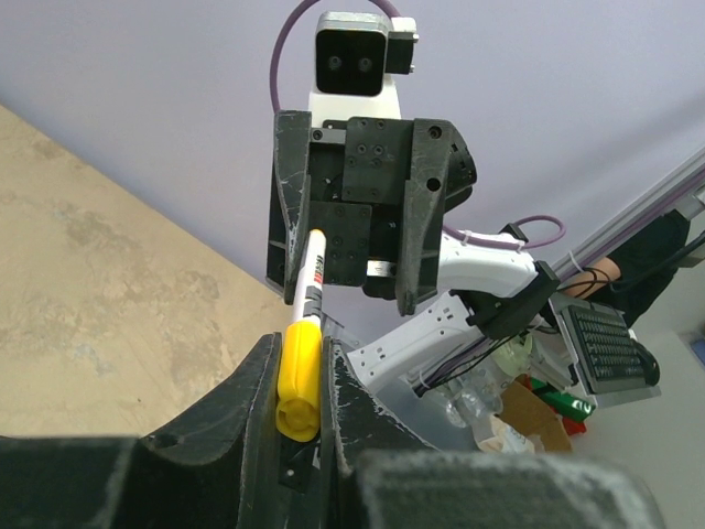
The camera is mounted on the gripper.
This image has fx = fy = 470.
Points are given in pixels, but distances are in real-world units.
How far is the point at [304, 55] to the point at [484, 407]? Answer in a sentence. The estimated distance from the point at [484, 407] to the point at [304, 55] is 30.9 inches.
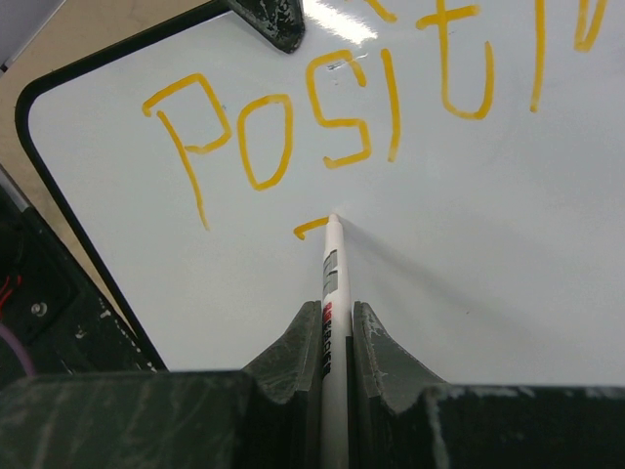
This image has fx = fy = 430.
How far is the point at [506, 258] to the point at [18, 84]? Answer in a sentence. The estimated distance from the point at [18, 84] to the point at [506, 258] is 23.8 inches.
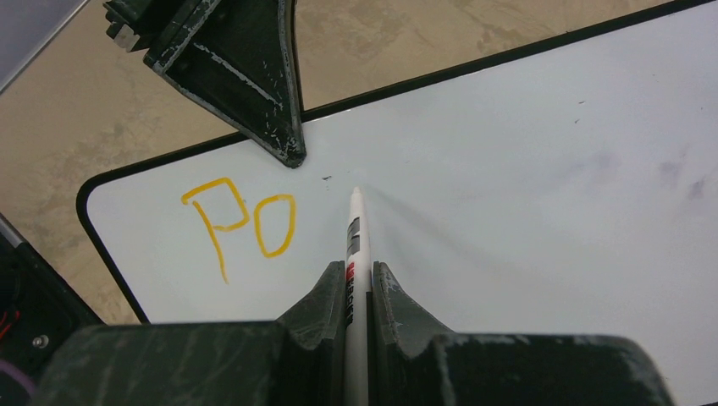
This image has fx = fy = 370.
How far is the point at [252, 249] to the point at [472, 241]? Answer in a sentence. The estimated distance from the point at [472, 241] to the point at [252, 249] is 5.2 inches.
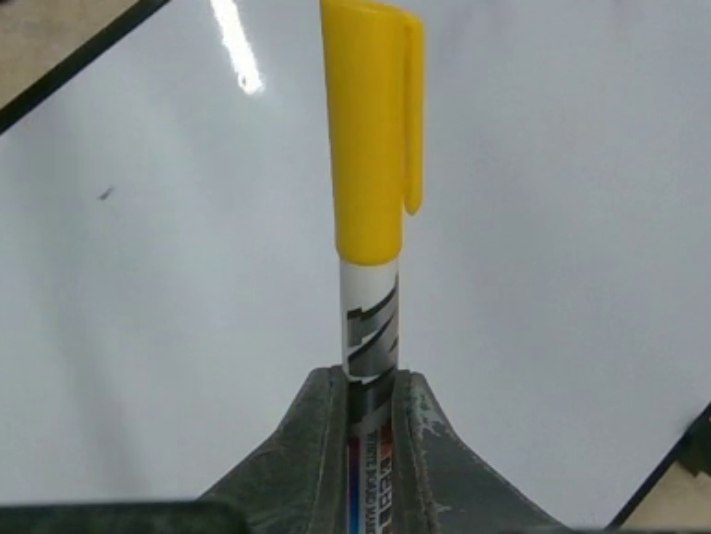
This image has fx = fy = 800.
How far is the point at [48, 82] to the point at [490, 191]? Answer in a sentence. The estimated distance from the point at [490, 191] to the point at [48, 82] is 6.5 inches.
